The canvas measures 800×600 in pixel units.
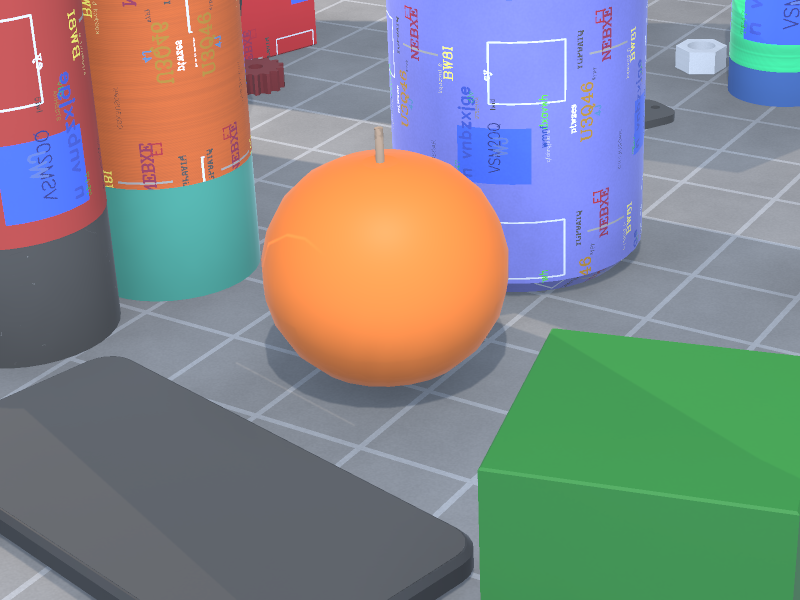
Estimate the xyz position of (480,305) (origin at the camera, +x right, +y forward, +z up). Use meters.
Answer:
(0.023, 0.470, -0.002)

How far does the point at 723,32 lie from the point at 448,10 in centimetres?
31.5

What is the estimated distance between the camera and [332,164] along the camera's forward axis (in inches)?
18.95

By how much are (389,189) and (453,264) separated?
2.8cm

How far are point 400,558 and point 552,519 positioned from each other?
3.03 inches

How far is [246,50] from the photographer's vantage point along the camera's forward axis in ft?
2.527

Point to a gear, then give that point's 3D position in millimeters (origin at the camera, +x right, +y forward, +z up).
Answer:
(264, 76), at (-59, 732, 98)

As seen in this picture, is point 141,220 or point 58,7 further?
point 141,220

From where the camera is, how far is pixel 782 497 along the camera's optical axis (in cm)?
32.1

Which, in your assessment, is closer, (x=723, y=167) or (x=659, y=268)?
(x=659, y=268)

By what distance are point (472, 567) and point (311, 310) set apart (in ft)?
0.308

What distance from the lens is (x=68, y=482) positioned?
440mm

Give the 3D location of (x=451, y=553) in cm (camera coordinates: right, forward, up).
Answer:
(1.2, 40.4, -6.1)

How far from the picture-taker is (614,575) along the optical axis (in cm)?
33.6

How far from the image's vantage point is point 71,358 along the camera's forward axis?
0.520m

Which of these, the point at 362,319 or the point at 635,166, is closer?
the point at 362,319

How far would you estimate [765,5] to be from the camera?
67.9 cm

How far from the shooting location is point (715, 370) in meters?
0.367
